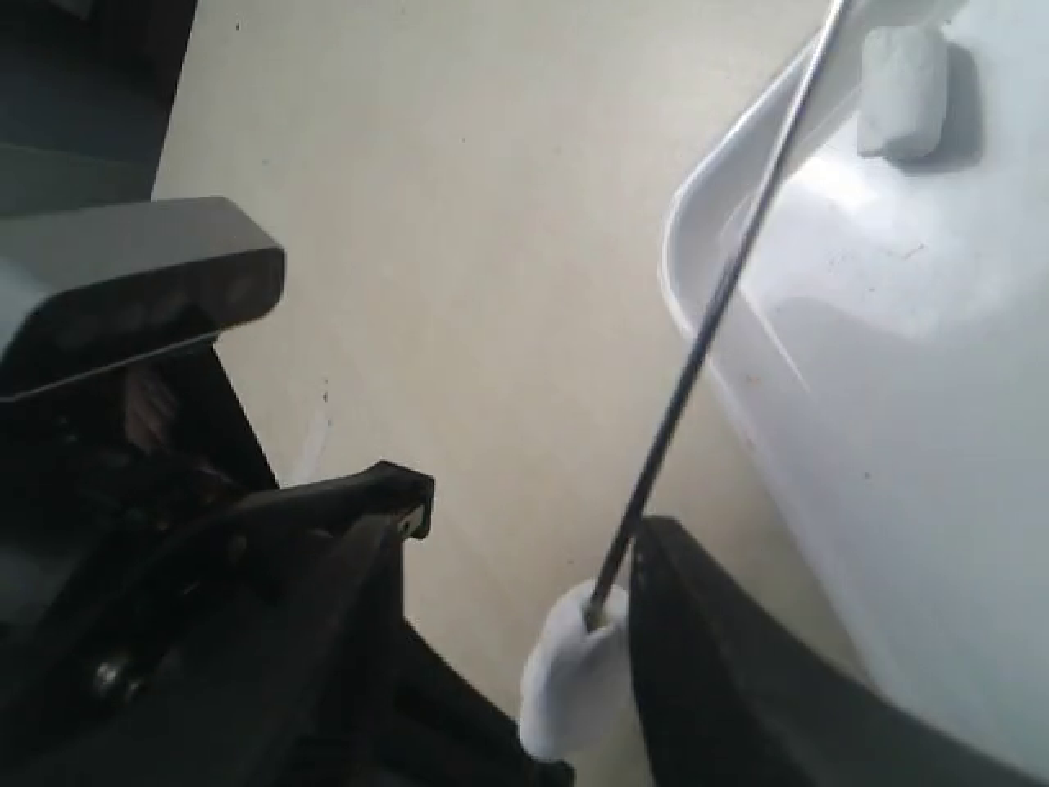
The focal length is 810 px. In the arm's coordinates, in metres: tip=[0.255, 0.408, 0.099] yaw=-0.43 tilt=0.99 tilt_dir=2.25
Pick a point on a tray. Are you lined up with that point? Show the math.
Tray: at (918, 412)
Where the gripper would land if lowered straight down: (900, 514)
Offset right in the picture ≈ 0.003 m
Offset up in the picture ≈ 0.023 m
Picture right, in the arm's axes = (cos(yaw), sin(yaw)) = (cos(-0.43), sin(-0.43)) = (0.909, -0.417)
Picture up, in the arm's axes = (-sin(yaw), cos(yaw)) = (0.417, 0.909)
Move = offset right * picture right + offset up * picture up = 0.003 * (0.909, -0.417) + 0.023 * (0.417, 0.909) = (0.012, 0.020) m
Target = tip + move = (0.255, 0.408) + (0.012, 0.020) = (0.267, 0.428) m
Distance to move = sqrt(0.012^2 + 0.020^2) = 0.023 m
Lined up (within 0.02 m)? 0.023 >= 0.02, so no
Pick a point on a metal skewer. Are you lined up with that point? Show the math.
Metal skewer: at (703, 336)
Where the gripper would land if lowered straight down: (900, 514)
Offset right in the picture ≈ -0.050 m
Offset up in the picture ≈ 0.042 m
Picture right, in the arm's axes = (cos(yaw), sin(yaw)) = (cos(-0.43), sin(-0.43)) = (0.909, -0.417)
Picture up, in the arm's axes = (-sin(yaw), cos(yaw)) = (0.417, 0.909)
Move = offset right * picture right + offset up * picture up = -0.050 * (0.909, -0.417) + 0.042 * (0.417, 0.909) = (-0.028, 0.059) m
Target = tip + move = (0.255, 0.408) + (-0.028, 0.059) = (0.227, 0.467) m
Distance to move = sqrt((-0.028)^2 + 0.059^2) = 0.065 m
Lined up (within 0.02 m)? 0.065 >= 0.02, so no
